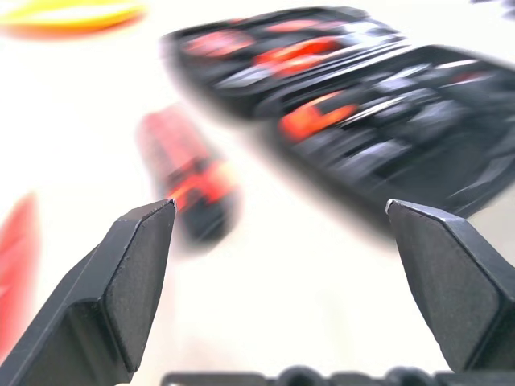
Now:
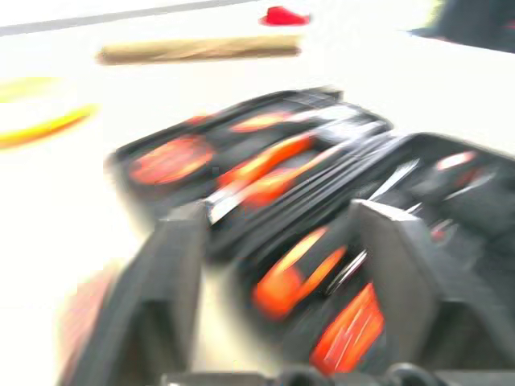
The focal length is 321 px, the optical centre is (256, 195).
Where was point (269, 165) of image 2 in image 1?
[298, 53]
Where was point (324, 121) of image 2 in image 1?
[346, 32]
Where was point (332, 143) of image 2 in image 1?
[352, 44]
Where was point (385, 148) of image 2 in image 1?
[399, 51]
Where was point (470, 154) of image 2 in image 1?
[475, 60]
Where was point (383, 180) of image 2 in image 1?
[396, 72]
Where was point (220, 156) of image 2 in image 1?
[257, 45]
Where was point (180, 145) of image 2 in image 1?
[225, 35]
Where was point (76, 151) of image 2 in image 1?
[130, 44]
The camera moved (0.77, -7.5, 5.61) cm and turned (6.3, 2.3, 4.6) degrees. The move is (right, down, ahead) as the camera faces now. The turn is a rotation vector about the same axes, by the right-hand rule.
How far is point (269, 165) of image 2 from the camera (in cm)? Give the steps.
Same point in image 1: (298, 53)
Lens distortion: small
With the camera's turn undone = (298, 53) rotated by (-6.3, -2.3, -4.6) degrees = (274, 92)
Shift in y = 92 - 165 = -73 px
Pixels from centre = 92 - 195 = -103 px
Depth = (focal length * move down - pixels from centre * move ahead) / shift = (321 * (-7.5) - (-103) * 5.61) / (-73) = (-2407.5 - (-577.83)) / (-73) = -1829.67 / (-73) = 25.1 cm
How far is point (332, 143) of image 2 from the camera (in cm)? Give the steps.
Same point in image 1: (352, 44)
Lens distortion: small
With the camera's turn undone = (352, 44) rotated by (-6.3, -2.3, -4.6) degrees = (324, 80)
Shift in y = 80 - 143 = -63 px
Pixels from centre = 80 - 195 = -115 px
Depth = (focal length * move down - pixels from centre * move ahead) / shift = (321 * (-7.5) - (-115) * 5.61) / (-63) = (-2407.5 - (-645.15)) / (-63) = -1762.35 / (-63) = 28.0 cm
